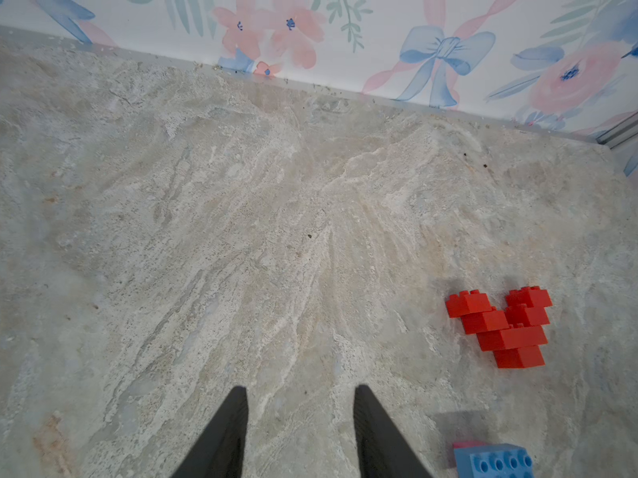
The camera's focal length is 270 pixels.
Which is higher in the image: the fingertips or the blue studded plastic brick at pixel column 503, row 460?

In the image, the fingertips appear higher than the blue studded plastic brick at pixel column 503, row 460.

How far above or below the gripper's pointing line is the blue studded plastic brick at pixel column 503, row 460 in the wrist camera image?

Estimate: 17 centimetres down.

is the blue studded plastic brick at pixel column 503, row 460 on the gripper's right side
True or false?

True

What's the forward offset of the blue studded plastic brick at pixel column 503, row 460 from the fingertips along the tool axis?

Around 6 centimetres to go.

